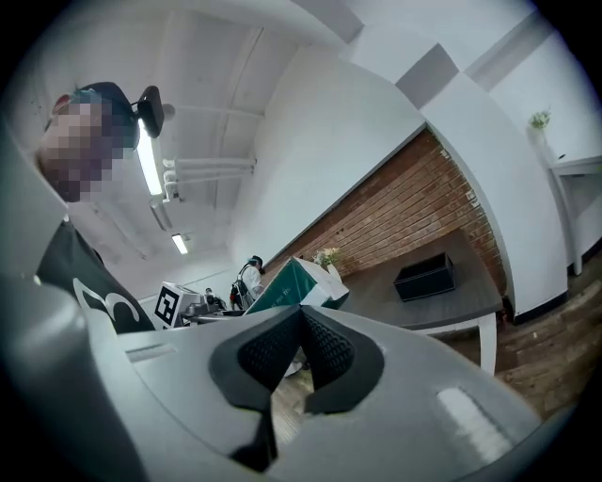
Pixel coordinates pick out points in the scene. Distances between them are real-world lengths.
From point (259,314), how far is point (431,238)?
1.177 m.
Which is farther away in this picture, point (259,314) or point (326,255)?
Point (326,255).
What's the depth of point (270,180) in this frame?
1.755 m.
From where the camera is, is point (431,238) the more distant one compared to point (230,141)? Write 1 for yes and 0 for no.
0
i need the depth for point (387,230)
1.031 m.
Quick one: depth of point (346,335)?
0.067 m.
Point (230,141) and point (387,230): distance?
2.241 m.
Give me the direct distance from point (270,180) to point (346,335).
1.924 m.
